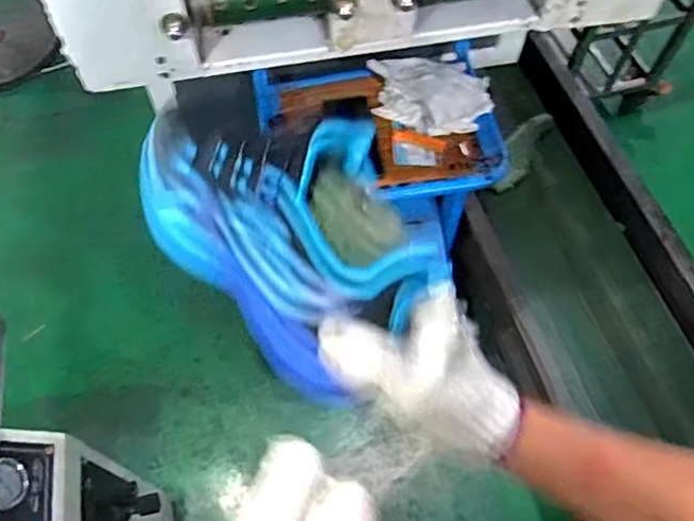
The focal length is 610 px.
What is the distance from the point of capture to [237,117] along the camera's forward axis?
1.14m

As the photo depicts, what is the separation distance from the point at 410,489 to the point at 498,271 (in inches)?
19.20

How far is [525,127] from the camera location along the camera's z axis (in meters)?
1.49

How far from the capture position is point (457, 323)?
0.37 meters

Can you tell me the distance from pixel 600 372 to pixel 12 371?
4.260 feet

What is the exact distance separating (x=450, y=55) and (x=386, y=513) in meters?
0.93

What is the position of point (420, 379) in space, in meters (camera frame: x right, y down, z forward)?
(0.040, 0.066, 0.355)

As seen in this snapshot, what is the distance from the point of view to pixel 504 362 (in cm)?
136.3

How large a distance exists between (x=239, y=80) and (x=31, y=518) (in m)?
0.77

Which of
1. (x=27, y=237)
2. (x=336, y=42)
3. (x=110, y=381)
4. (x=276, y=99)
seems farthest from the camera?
(x=27, y=237)

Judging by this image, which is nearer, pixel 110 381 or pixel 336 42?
pixel 336 42

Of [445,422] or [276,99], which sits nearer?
[445,422]

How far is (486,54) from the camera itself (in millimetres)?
1176

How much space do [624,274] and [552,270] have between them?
0.500 ft

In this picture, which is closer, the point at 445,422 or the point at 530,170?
the point at 445,422

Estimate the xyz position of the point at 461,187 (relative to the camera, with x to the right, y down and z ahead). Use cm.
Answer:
(17.0, -11.3, 93.4)

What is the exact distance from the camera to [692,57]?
1597 mm

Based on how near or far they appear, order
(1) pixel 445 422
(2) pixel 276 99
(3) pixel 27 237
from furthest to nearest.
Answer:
(3) pixel 27 237, (2) pixel 276 99, (1) pixel 445 422

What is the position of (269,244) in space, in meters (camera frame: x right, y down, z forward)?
(-0.049, -0.010, 0.373)

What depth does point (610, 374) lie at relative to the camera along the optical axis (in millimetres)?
1249

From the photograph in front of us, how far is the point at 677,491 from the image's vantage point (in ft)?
1.27

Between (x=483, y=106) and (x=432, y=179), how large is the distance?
0.497 feet

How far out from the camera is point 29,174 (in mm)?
1796
